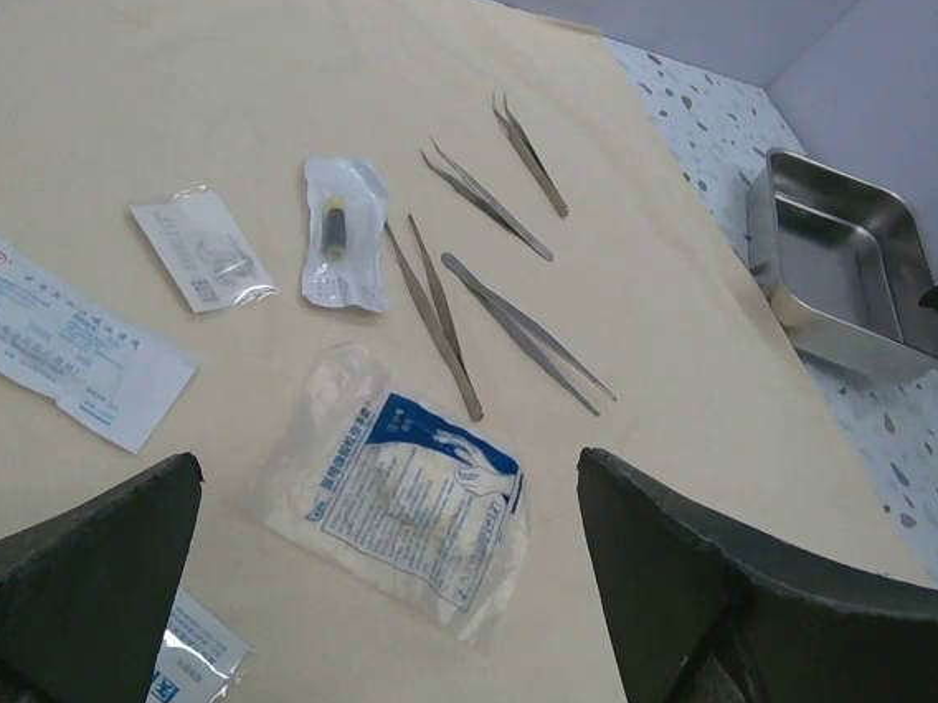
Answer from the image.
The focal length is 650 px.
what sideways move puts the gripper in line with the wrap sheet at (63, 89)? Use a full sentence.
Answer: To be in line with the wrap sheet, the fingertips should slide 17.6 cm to the left.
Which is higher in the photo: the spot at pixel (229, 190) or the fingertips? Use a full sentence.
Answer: In the photo, the spot at pixel (229, 190) appears higher than the fingertips.
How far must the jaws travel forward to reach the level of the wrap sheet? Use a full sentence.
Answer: The remaining forward travel before the fingers are even with the wrap sheet is 24.1 cm.
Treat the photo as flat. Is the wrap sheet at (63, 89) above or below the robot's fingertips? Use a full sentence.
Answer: In the photo, the wrap sheet at (63, 89) is above the robot's fingertips.
